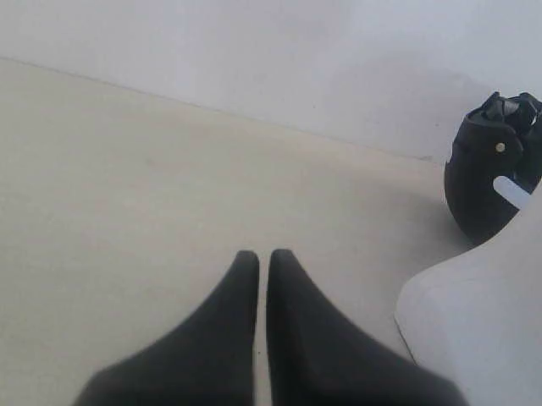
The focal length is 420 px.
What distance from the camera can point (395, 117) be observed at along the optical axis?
0.698 m

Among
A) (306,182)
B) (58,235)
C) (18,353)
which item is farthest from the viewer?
(306,182)

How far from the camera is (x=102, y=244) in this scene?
1.208ft

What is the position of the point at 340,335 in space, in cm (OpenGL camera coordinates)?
(1.2, -2.6, -7.3)

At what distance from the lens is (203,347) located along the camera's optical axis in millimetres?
66

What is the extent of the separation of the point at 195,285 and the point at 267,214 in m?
0.142

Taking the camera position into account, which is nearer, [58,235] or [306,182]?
[58,235]

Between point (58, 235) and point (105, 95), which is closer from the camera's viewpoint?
point (58, 235)

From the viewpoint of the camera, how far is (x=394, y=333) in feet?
1.218

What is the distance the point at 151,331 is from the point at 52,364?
65mm

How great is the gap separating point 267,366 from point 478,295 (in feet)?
0.540

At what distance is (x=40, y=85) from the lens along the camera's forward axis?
601 mm

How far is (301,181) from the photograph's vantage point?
0.564 m

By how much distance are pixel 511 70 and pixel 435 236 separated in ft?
1.040

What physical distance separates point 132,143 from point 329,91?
1.051 feet

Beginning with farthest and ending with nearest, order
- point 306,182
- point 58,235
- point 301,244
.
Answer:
1. point 306,182
2. point 301,244
3. point 58,235

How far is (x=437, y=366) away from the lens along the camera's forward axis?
0.320 m

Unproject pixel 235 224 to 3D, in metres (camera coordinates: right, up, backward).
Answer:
(-0.037, -0.043, -0.444)

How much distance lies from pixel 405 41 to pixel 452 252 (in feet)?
1.045

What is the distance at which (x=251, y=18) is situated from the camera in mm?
605

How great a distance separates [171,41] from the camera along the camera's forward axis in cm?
62.4

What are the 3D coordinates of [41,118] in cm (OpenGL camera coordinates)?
(-28.2, 8.1, -52.1)

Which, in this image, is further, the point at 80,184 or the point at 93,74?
the point at 93,74
